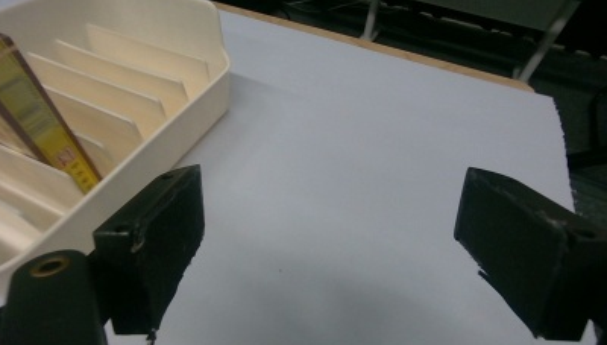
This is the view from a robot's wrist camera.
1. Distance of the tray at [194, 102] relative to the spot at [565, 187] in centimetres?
Roughly 31.4 cm
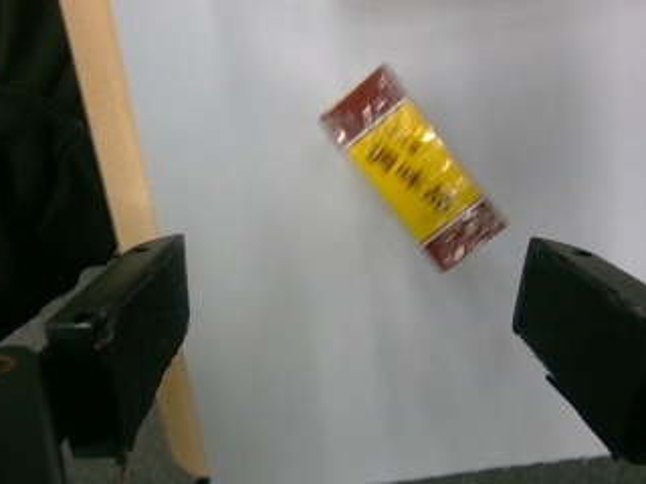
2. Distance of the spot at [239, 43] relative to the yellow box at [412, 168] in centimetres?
Roughly 15.8 cm
